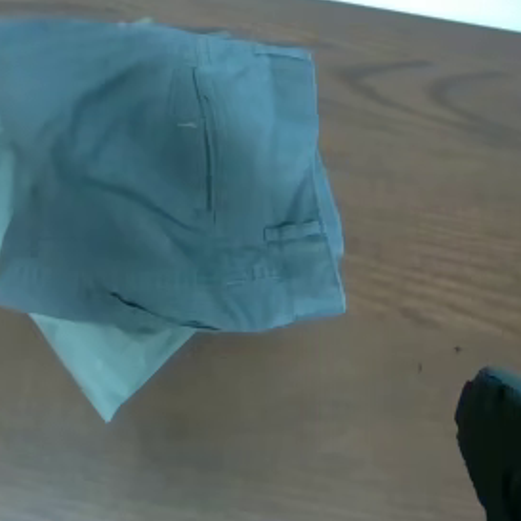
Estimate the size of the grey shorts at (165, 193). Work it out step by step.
Real span ≈ 23.6 cm
Endpoints: (164, 322), (167, 27)
Span in the image = √((167 - 164)² + (322 - 27)²) = 295 px
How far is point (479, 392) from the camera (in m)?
0.089
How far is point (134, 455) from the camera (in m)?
0.449
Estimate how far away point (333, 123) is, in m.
0.604
